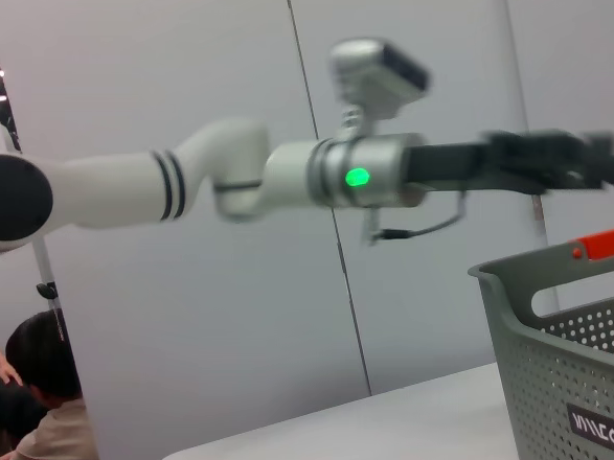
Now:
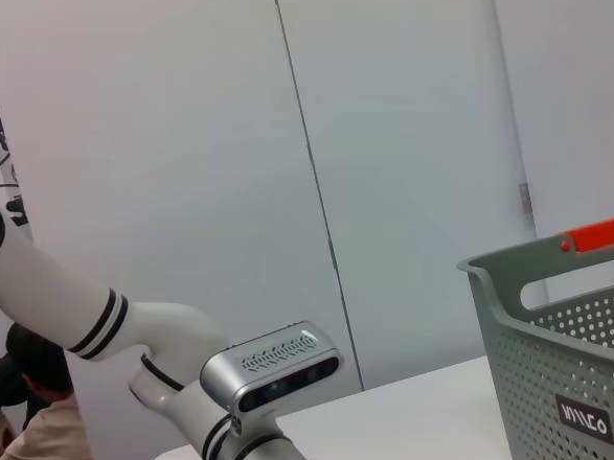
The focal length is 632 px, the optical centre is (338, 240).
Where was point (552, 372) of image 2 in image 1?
[564, 381]
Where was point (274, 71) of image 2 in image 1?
[286, 74]
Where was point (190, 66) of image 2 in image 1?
[203, 68]
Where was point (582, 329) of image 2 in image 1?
[593, 338]
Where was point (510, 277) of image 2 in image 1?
[522, 284]
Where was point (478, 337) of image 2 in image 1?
[488, 343]
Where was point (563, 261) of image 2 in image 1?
[575, 269]
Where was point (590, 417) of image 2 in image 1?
[602, 427]
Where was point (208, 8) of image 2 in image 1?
[222, 11]
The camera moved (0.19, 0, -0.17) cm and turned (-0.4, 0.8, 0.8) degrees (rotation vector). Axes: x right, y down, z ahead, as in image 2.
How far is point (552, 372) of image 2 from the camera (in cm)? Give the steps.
Same point in image 1: (564, 381)
Lens distortion: small
With the camera's turn undone = (564, 381) rotated by (0.4, -0.8, -0.8) degrees = (556, 373)
Parallax in x = 556 - 552 = 4 px, too small to triangulate
Depth: about 44.9 cm
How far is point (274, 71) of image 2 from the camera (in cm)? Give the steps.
Same point in image 1: (286, 74)
Lens distortion: small
With the camera's turn undone = (286, 74) rotated by (0.4, -0.8, -0.8) degrees = (275, 70)
Parallax in x = 275 - 274 = 1 px, too small to triangulate
Depth: about 88.4 cm
